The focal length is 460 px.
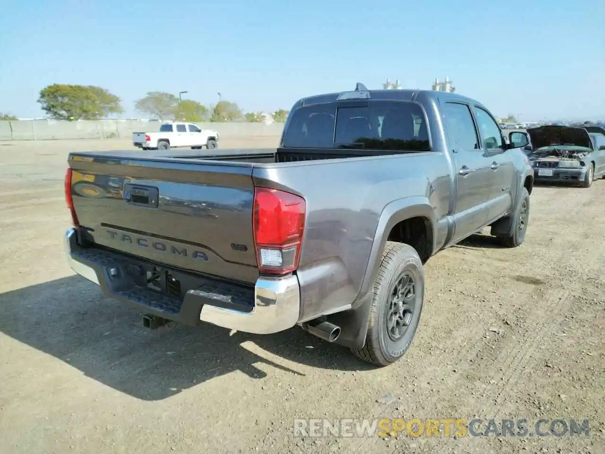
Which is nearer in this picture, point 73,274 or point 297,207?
point 297,207

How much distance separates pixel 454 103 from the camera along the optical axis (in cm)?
448

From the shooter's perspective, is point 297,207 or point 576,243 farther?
point 576,243

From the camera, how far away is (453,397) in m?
2.93

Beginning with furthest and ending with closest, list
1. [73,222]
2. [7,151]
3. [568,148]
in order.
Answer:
[7,151], [568,148], [73,222]

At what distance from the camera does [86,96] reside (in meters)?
72.3

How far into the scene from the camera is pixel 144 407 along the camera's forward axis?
283cm

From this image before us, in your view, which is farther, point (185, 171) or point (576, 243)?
point (576, 243)

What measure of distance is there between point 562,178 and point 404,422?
1263 centimetres

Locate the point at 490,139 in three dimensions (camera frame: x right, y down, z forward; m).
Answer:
(2.11, -0.98, 5.20)

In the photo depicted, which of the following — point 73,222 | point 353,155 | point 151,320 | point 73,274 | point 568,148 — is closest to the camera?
point 151,320

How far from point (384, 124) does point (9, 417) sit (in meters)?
3.64

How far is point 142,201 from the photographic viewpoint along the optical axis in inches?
114

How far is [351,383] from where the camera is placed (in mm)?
3115

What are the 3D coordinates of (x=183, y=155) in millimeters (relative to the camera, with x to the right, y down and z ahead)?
(-1063, -634, 4113)

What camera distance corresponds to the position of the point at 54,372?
3219 mm

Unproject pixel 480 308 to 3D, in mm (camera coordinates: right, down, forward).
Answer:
(1677, 769, 4352)

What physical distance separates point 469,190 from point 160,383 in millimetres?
3189

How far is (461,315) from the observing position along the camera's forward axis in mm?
4207

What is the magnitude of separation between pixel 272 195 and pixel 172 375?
164 centimetres

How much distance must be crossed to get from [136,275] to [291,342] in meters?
1.32

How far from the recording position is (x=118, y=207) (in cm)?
309

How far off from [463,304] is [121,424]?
3178mm
